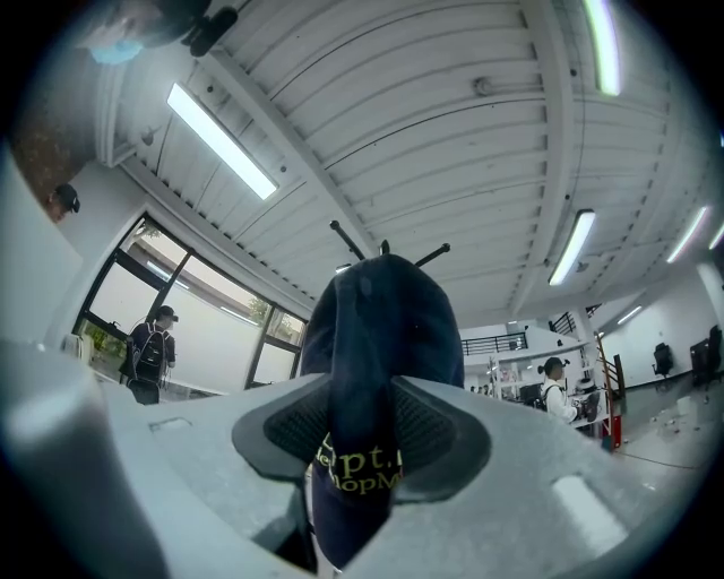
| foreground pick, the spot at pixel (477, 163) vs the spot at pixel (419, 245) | the spot at pixel (477, 163) |
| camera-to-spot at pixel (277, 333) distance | 3.05m |
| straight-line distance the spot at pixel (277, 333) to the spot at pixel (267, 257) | 1.49m |
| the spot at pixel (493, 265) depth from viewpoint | 1.94m |
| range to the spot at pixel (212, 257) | 2.01m |
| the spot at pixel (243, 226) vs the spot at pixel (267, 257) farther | the spot at pixel (267, 257) |
